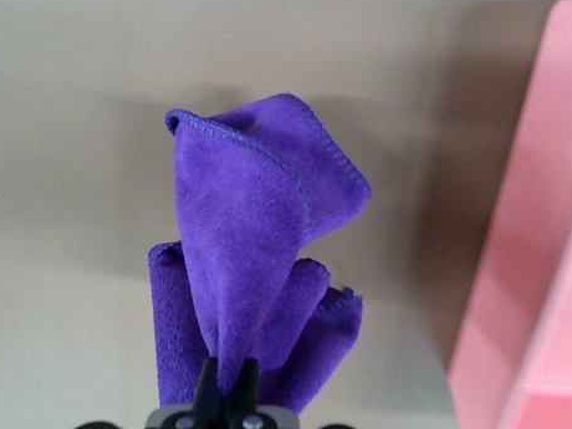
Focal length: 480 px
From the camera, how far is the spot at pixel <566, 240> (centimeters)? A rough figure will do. Around 23 centimeters.
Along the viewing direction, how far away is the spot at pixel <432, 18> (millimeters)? The camera is 278 millimeters from the spot at pixel <432, 18>.
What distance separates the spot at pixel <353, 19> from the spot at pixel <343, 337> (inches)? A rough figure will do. Roughly 7 inches.
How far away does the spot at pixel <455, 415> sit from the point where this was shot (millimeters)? 429 millimeters or so.
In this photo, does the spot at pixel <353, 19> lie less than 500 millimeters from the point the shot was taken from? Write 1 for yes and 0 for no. 1
